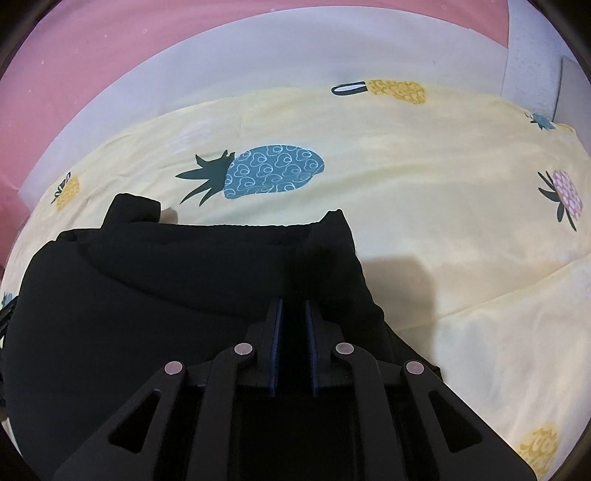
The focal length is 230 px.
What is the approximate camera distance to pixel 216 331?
0.122 metres

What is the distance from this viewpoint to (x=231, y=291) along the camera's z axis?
12.9cm

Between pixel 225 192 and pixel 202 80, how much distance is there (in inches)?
11.40

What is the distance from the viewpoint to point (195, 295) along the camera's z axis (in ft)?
0.430

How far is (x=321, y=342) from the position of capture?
3.35 inches

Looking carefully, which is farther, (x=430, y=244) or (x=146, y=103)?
(x=146, y=103)

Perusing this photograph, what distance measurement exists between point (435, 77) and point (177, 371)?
0.567 meters

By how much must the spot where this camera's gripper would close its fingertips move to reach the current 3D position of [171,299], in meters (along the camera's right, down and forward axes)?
(-0.082, -0.003, 0.003)

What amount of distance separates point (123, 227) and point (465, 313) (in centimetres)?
28.4

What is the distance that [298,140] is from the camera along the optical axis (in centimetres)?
25.2

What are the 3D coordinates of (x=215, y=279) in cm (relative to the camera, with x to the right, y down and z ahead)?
(-4.8, 1.9, 13.2)

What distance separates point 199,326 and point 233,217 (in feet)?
0.374

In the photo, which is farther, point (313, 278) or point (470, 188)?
point (470, 188)

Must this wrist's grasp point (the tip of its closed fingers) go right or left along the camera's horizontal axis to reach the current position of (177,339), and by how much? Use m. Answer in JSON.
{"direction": "left", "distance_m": 0.073}

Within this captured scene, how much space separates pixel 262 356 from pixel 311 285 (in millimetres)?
53

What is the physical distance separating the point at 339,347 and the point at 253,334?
0.119 ft

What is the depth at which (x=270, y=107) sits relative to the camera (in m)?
0.301

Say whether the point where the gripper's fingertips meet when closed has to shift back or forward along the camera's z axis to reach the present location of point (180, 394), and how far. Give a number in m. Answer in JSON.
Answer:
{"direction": "back", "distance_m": 0.073}

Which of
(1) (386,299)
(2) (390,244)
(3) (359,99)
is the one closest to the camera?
(1) (386,299)

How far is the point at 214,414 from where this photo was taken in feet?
0.155

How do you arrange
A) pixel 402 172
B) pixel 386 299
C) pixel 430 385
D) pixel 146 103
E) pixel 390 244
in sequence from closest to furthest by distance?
pixel 430 385
pixel 386 299
pixel 390 244
pixel 402 172
pixel 146 103

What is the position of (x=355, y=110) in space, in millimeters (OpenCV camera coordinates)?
(88, -198, 272)

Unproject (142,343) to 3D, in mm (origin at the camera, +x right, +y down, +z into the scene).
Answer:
(-102, 63, 119)

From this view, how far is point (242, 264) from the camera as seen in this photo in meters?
0.134

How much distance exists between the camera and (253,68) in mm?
311

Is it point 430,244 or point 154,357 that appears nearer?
point 154,357

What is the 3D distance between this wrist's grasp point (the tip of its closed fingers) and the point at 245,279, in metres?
0.035
